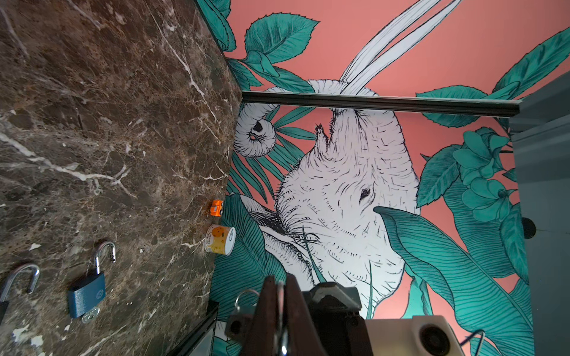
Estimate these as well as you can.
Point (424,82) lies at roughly 64.8 centimeters from the camera.
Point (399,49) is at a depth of 54.2 centimeters.
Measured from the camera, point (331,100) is 76.4 centimeters away.
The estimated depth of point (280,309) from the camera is 7.5 centimeters.
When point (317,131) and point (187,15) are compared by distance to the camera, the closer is point (187,15).
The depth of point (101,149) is 26.5 centimeters.
